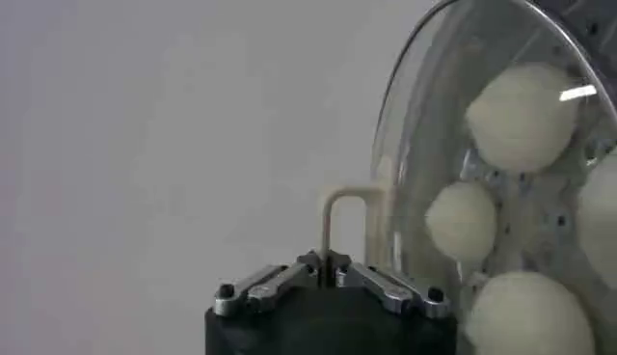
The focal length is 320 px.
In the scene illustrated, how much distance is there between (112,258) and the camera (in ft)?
1.762

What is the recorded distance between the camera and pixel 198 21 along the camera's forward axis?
0.529 meters

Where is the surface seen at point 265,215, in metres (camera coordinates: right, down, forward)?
(-0.070, 0.064, 0.545)

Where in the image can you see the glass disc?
(482, 182)

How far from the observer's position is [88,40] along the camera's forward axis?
1.692ft

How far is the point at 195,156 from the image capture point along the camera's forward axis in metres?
0.543

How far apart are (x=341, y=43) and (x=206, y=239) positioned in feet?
1.331

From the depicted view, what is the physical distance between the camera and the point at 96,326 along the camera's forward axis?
1.768 feet

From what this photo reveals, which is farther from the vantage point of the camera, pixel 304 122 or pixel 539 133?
pixel 304 122

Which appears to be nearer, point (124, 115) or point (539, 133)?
point (539, 133)

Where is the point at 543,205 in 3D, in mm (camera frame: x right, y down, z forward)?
(172, 20, 230)

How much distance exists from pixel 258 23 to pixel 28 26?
1.184ft

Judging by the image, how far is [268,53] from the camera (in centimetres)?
53.9

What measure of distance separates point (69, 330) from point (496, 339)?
0.642 m

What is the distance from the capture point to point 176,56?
52.9 cm

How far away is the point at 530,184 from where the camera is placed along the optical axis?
0.804 feet

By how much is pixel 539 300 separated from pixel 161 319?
1.822 ft
